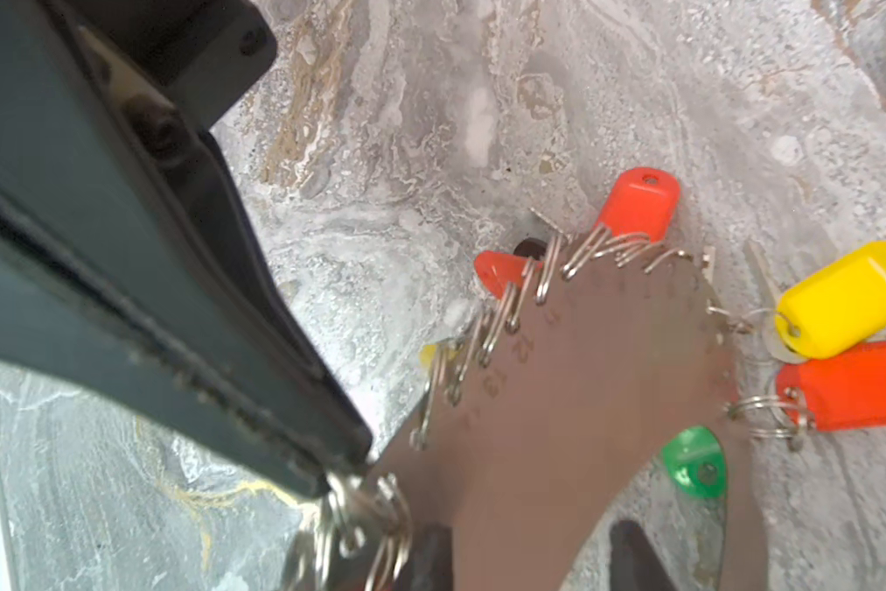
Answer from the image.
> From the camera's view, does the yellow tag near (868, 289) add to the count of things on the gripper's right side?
Yes.
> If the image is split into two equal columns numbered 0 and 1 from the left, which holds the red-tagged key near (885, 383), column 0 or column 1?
Column 1.
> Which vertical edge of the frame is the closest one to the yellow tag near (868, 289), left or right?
Right.
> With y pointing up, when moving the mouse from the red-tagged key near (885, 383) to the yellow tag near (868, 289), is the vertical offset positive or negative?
Positive.
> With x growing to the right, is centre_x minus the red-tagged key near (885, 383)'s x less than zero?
Yes.
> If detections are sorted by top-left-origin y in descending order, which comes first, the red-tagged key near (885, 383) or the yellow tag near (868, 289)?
The red-tagged key.
